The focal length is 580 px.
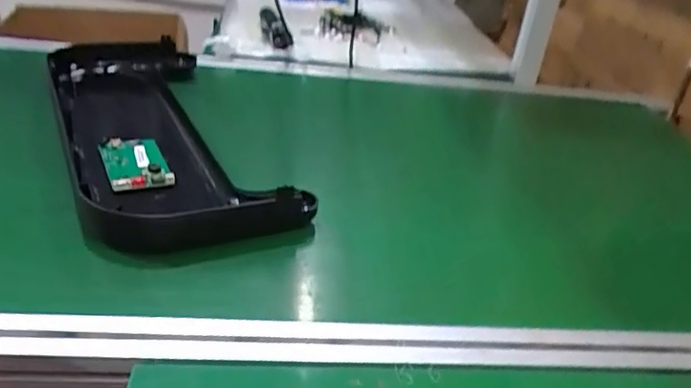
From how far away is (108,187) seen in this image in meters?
0.590

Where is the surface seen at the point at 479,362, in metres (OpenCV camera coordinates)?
(0.101, 0.127, 0.438)

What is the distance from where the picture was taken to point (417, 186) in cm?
123.9

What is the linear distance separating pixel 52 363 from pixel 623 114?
38.25 inches

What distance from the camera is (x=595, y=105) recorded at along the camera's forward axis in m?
1.037

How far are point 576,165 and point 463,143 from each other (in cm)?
23.4

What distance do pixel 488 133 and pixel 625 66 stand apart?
0.516 metres

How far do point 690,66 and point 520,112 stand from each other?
421 mm

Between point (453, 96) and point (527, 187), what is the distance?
1.060 ft

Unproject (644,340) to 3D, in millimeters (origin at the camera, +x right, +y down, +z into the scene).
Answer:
(241, 118, 467)

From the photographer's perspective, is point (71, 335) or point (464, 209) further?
point (464, 209)

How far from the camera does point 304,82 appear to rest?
871 mm

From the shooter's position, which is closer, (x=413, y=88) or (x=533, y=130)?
(x=413, y=88)

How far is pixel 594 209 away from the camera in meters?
1.208

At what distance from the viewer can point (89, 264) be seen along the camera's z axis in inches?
39.04

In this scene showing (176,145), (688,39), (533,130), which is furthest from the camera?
(688,39)

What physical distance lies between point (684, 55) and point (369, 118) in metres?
0.735

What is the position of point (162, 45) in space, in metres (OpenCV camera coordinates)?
(-0.287, -0.233, 0.913)

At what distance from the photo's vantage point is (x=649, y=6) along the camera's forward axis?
1.256m

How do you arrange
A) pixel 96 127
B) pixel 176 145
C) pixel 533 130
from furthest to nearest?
pixel 533 130, pixel 96 127, pixel 176 145

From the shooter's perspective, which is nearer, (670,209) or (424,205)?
(670,209)

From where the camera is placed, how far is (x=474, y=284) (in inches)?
54.92

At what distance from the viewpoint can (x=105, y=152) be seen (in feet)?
2.105
